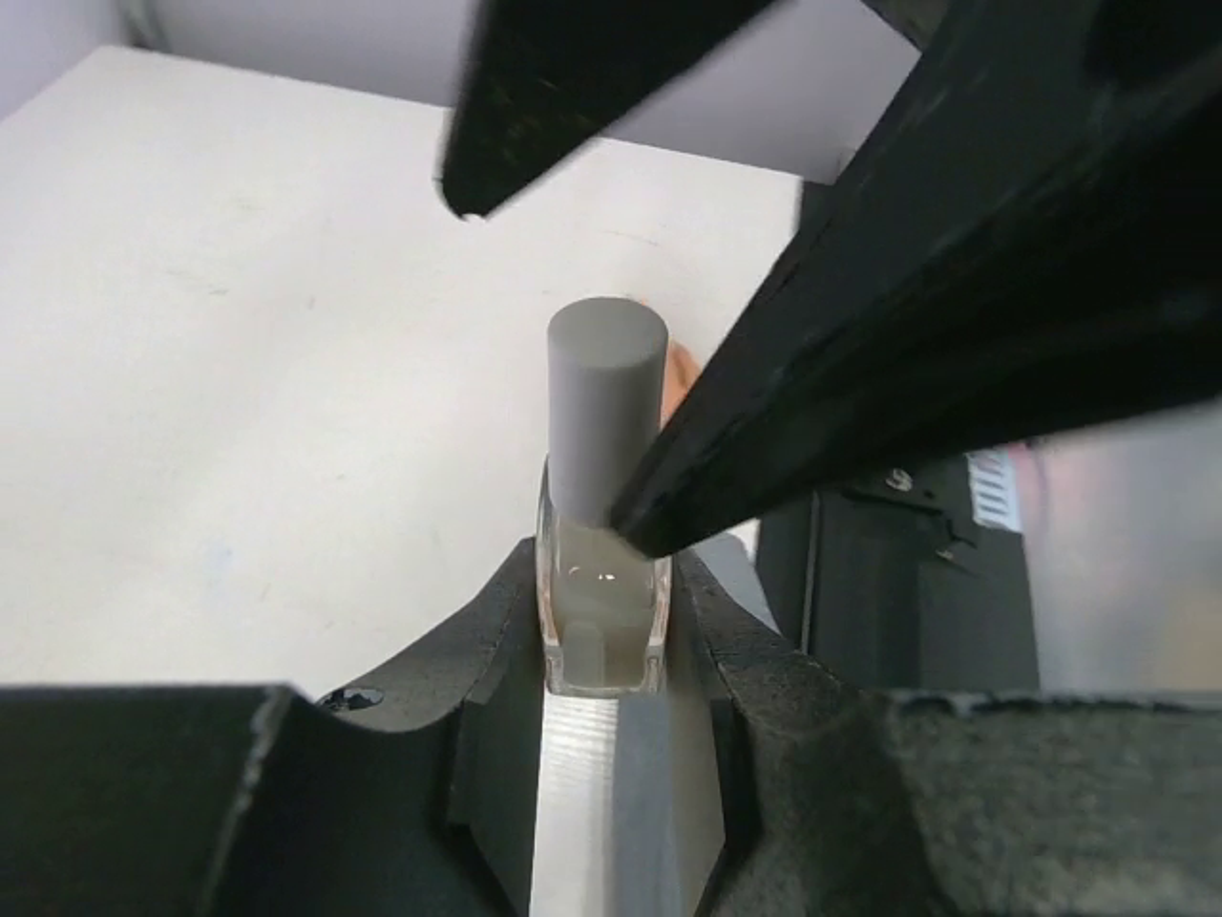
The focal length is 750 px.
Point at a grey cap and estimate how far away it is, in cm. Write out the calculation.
Position in the image: (604, 342)
Edge pixels: (608, 298), (608, 509)
Size in the image = 509 - 298 = 211 px
Real size ~ 3.0 cm
Distance = focal length * real size / size in the image = 750 * 3.0 / 211 = 10.7 cm
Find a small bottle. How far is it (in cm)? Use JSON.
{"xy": [604, 597], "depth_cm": 11.9}
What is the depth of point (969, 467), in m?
0.498
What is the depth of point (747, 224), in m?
0.637
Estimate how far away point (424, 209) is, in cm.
61.6
